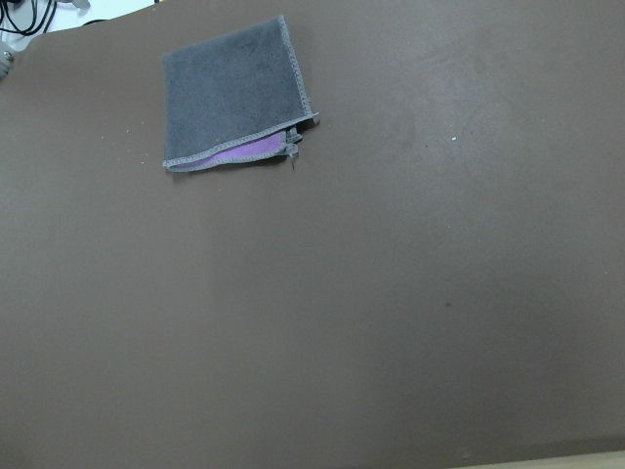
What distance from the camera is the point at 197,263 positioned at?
36.5 cm

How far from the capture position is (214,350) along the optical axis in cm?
34.3

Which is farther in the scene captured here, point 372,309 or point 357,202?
point 357,202

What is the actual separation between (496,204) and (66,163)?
382 millimetres

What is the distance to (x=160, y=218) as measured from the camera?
385 mm

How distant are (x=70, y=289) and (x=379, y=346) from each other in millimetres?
269

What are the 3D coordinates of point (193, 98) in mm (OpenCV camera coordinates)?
(-106, -119, 398)

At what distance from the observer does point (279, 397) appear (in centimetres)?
32.1

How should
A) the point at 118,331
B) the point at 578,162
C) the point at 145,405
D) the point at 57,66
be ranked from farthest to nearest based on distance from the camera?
the point at 57,66, the point at 118,331, the point at 145,405, the point at 578,162

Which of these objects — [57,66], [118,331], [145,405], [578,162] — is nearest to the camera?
[578,162]

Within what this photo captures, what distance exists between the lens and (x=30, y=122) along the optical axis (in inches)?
17.91

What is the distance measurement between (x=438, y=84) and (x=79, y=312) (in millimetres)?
349

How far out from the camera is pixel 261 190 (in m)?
0.367

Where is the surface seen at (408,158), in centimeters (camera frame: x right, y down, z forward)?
(7.2, -5.6, 34.1)

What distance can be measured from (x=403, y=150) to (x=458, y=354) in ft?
0.499

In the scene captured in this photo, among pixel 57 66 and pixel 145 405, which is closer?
pixel 145 405

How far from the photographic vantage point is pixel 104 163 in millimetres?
416

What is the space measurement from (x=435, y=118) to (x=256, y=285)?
0.613 ft

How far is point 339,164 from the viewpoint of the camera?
0.355 metres

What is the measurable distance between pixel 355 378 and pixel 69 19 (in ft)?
2.110

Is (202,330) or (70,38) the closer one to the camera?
(202,330)

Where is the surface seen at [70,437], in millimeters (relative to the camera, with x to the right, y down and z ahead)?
(-191, 161, 354)

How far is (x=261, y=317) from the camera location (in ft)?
1.114
